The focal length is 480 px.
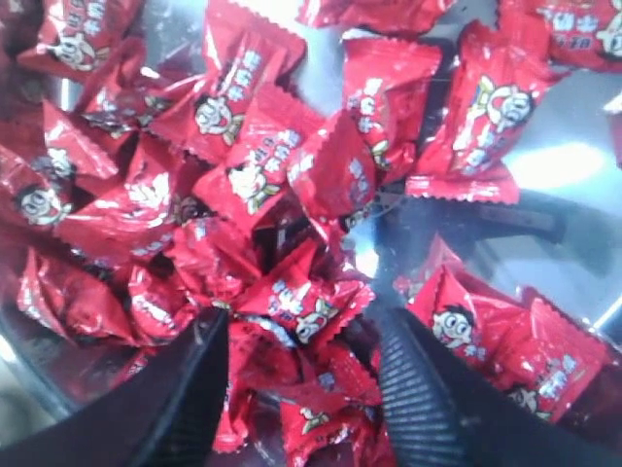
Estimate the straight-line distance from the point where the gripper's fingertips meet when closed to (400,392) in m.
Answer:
0.028

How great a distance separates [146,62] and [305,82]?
0.046 m

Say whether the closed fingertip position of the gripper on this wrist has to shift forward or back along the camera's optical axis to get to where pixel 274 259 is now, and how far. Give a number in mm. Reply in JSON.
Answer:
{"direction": "forward", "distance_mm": 31}

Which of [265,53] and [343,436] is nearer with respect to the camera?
[265,53]

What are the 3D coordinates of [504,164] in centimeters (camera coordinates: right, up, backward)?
(5.1, 1.3, -12.5)

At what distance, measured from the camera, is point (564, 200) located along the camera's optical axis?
13.4cm

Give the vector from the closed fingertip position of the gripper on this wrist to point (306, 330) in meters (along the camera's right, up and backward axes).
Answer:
(0.000, -0.003, -0.023)

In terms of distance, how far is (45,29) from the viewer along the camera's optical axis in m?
0.131

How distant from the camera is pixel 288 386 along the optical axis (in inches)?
5.55

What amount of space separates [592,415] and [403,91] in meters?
0.104

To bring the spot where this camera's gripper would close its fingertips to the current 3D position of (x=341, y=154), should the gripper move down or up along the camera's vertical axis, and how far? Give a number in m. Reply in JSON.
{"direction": "up", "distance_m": 0.046}

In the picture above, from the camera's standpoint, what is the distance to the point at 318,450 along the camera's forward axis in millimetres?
153

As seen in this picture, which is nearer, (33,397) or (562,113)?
(562,113)

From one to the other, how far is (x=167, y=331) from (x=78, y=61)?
81mm

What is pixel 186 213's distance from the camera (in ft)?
0.469

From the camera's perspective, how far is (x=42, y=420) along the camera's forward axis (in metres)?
0.170

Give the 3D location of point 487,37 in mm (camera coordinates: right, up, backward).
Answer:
(43, 43, -118)

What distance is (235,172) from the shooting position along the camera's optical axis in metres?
0.129

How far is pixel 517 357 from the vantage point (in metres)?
0.134

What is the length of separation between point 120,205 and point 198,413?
7.2 cm

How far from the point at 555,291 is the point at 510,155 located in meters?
0.043

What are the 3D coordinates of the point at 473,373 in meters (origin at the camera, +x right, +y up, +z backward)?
(0.030, -0.029, -0.087)

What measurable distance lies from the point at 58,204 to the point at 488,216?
0.124 metres

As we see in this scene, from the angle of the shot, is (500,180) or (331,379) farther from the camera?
(331,379)

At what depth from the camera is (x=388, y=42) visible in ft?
0.391
